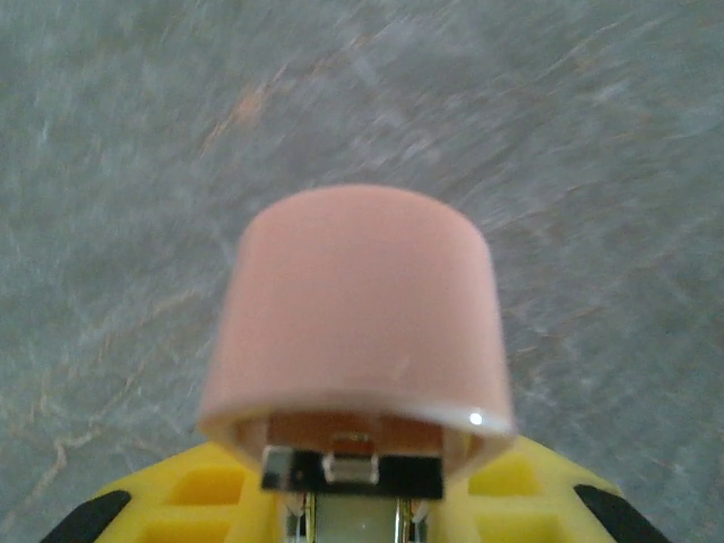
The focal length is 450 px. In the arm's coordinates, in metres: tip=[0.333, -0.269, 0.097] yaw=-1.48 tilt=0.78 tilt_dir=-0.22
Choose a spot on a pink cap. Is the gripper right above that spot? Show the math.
Pink cap: at (363, 316)
Going straight down, the gripper lands at: (302, 421)
Error right in the picture ≈ -0.012 m, ignoring height (the point only appears right of the landing spot because of the viewpoint)
Error up in the picture ≈ 0.017 m
Picture right, in the arm's axes = (cos(yaw), sin(yaw)) = (cos(-1.48), sin(-1.48)) = (0.091, -0.996)
Picture up, in the arm's axes = (-sin(yaw), cos(yaw)) = (0.996, 0.091)
Move = error right · picture right + error up · picture up = -0.012 · (0.091, -0.996) + 0.017 · (0.996, 0.091) = (0.016, 0.013) m
Target = tip + move = (0.333, -0.269) + (0.016, 0.013) = (0.349, -0.256) m
Distance to move = √(0.016² + 0.013²) = 0.021 m
Lined up (within 0.02 m)? 0.021 ≥ 0.02, so no
